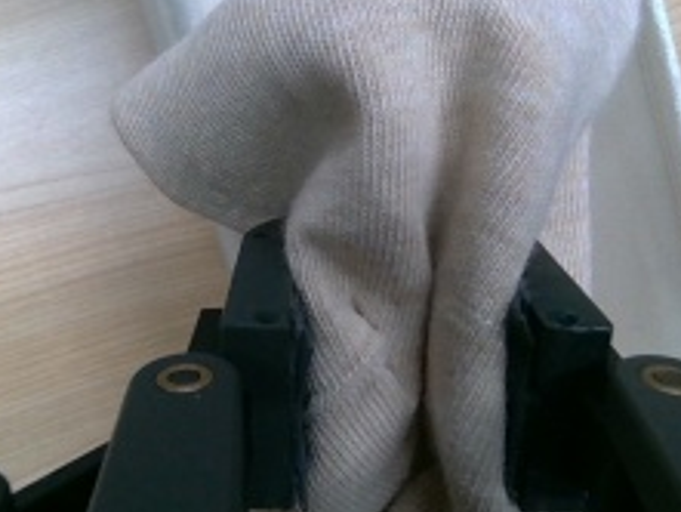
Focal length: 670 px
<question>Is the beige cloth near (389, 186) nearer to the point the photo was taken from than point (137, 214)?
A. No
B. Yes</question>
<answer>B. Yes</answer>
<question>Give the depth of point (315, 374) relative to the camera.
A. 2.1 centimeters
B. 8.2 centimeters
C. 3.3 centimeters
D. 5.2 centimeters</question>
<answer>B. 8.2 centimeters</answer>
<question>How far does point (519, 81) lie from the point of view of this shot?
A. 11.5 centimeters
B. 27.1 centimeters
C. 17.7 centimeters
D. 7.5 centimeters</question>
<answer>D. 7.5 centimeters</answer>
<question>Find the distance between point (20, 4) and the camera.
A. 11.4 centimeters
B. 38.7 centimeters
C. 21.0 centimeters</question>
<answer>C. 21.0 centimeters</answer>
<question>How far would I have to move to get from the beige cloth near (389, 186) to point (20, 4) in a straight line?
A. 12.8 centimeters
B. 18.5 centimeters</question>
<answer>B. 18.5 centimeters</answer>
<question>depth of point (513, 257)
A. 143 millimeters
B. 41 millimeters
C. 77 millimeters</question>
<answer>C. 77 millimeters</answer>
